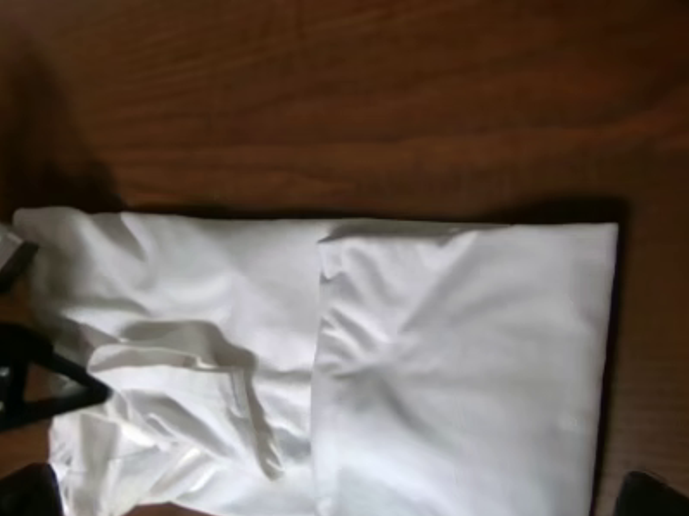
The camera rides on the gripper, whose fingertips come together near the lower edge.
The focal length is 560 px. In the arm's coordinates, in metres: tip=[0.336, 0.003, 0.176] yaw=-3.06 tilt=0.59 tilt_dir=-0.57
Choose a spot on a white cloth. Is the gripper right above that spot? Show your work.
White cloth: at (347, 363)
Going straight down, the gripper lands at: (525, 357)
Offset right in the image: about -0.090 m
Offset up in the image: about -0.011 m
Image right, in the arm's axes = (cos(yaw), sin(yaw)) = (cos(-3.06), sin(-3.06)) = (-0.997, -0.082)
Image up, in the arm's axes = (-sin(yaw), cos(yaw)) = (0.082, -0.997)
Move = offset right * image right + offset up * image up = -0.090 * (-0.997, -0.082) + (-0.011) * (0.082, -0.997) = (0.089, 0.018) m
Target = tip + move = (0.336, 0.003) + (0.089, 0.018) = (0.425, 0.021) m
Length of the move = sqrt(0.089^2 + 0.018^2) = 0.091 m
Lined up (within 0.02 m)? 0.091 >= 0.02, so no
